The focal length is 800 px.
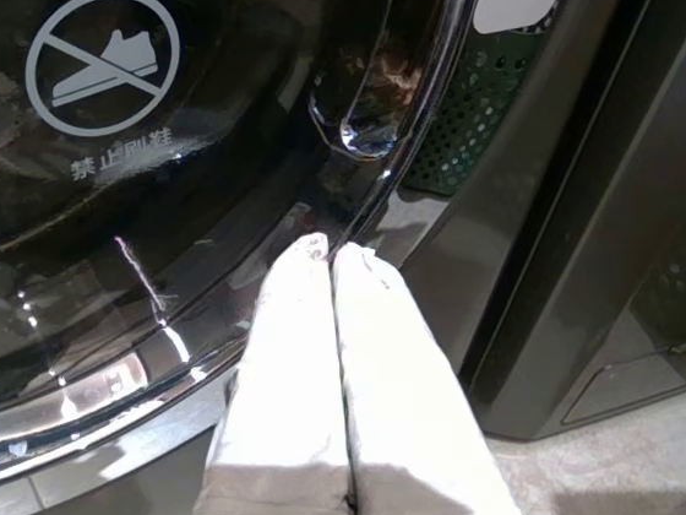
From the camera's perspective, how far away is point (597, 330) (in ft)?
2.098

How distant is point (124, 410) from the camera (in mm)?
385

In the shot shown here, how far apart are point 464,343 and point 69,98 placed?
1.276 ft

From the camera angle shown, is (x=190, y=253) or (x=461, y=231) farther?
(x=461, y=231)

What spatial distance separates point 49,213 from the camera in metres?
0.288

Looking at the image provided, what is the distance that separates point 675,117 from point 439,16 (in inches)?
8.54

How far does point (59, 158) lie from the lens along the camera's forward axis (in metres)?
0.272

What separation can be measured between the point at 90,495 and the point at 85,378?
11.0 centimetres

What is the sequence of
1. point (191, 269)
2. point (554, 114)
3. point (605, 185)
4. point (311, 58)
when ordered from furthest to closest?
point (605, 185), point (554, 114), point (191, 269), point (311, 58)

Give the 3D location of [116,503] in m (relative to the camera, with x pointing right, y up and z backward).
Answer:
(-0.137, -0.149, -0.469)

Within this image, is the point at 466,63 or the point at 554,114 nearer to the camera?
the point at 466,63

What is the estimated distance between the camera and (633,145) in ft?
1.601

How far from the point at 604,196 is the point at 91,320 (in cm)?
33.0

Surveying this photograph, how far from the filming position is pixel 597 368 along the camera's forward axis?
0.693 m

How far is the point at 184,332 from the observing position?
14.89 inches

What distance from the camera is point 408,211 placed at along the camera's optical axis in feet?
1.276

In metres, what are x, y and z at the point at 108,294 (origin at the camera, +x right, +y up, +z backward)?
(-0.101, -0.016, -0.339)

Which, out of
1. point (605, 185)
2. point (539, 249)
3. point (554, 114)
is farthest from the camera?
point (539, 249)

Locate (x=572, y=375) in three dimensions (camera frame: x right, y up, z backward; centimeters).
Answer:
(19.0, -10.0, -69.3)

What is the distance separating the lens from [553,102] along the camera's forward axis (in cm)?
40.2

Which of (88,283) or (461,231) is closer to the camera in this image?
(88,283)

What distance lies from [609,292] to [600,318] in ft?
0.111

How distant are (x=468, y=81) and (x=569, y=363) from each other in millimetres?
396
